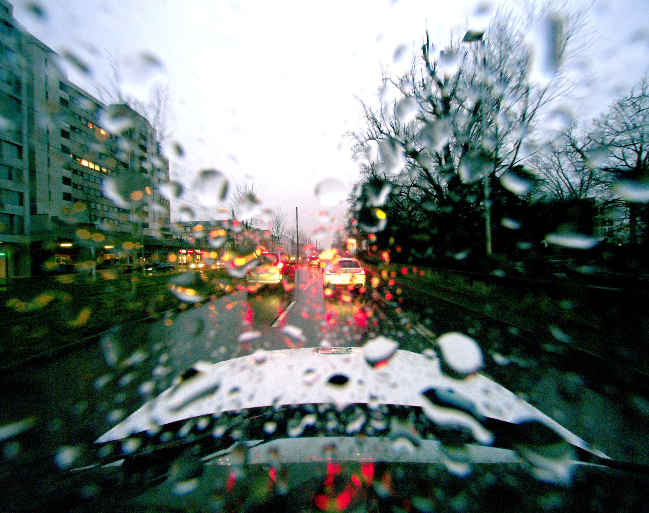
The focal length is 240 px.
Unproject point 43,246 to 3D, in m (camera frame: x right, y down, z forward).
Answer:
(-44.46, -1.28, 37.85)

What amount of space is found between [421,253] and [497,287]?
11.0 meters

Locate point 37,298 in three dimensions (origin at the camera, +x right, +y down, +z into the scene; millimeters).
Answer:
(-10806, 1606, 9015)

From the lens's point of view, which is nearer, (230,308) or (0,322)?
(0,322)

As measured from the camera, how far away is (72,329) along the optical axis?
4827 mm

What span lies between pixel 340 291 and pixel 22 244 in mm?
43864

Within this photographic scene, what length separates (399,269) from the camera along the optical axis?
17.0 meters

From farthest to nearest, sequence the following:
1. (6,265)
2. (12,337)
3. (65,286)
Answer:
(6,265) > (65,286) > (12,337)

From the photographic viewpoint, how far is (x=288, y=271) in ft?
35.0

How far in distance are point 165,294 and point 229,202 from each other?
8.52 metres

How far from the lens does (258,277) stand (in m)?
10.6

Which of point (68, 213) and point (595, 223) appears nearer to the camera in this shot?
point (595, 223)

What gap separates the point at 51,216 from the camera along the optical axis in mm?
37907

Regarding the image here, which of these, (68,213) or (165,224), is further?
(165,224)

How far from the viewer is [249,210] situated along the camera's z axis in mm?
17263

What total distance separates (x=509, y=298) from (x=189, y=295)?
10.3 metres

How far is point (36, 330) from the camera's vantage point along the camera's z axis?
4.75 meters

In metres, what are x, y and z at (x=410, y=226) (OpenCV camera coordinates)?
(7.18, -2.53, 21.52)

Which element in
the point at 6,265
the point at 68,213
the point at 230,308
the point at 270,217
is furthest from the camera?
the point at 68,213

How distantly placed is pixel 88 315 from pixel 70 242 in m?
46.6

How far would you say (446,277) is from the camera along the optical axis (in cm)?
994

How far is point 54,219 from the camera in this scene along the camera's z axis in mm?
38013

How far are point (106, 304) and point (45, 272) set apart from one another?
41581mm
